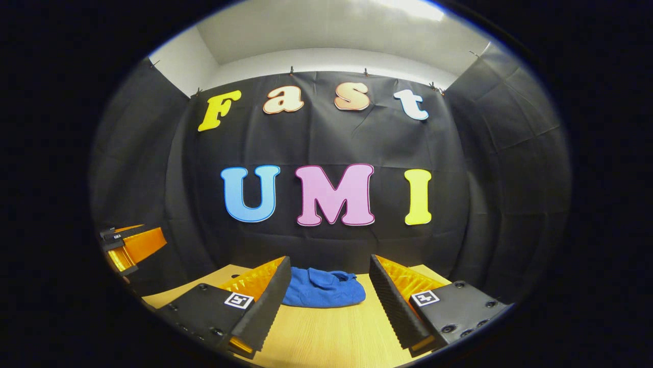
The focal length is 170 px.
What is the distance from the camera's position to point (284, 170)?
0.750 meters

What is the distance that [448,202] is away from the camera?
0.712 metres

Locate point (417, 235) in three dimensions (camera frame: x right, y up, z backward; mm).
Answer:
(453, -276, -709)

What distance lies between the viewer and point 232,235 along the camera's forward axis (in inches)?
28.62

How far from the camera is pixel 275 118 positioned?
30.09 inches

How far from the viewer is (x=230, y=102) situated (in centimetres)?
77.3

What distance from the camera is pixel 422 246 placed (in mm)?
707

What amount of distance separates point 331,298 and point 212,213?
74.7 centimetres

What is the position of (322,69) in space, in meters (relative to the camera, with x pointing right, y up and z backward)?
(-0.042, 0.975, -0.886)

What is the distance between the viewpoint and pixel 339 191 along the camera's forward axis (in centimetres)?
72.7

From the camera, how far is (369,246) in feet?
2.368

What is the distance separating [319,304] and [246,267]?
0.537m

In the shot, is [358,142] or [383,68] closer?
[358,142]

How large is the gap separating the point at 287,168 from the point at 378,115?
1.910ft

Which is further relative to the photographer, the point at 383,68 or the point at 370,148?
the point at 383,68

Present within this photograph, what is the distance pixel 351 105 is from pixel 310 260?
95.3cm

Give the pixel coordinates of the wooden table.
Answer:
(331, 337)

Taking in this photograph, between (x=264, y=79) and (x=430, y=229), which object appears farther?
(x=264, y=79)
